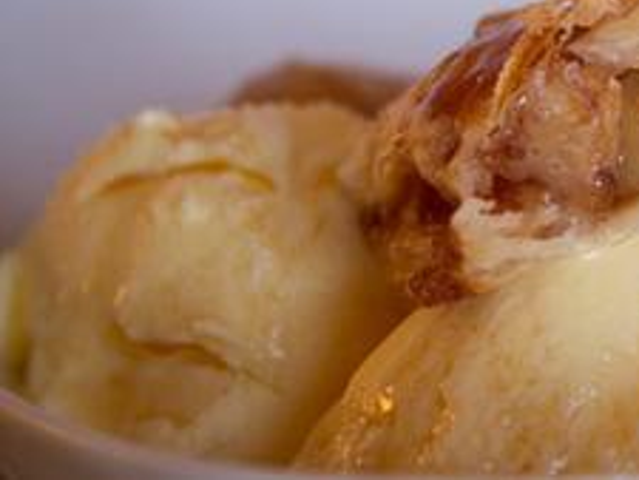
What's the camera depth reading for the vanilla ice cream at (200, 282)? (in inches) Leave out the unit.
14.8
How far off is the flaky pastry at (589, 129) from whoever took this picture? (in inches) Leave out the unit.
13.3
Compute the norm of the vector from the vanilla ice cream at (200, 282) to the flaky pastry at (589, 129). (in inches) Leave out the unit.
2.4
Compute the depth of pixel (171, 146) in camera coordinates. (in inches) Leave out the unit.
15.4
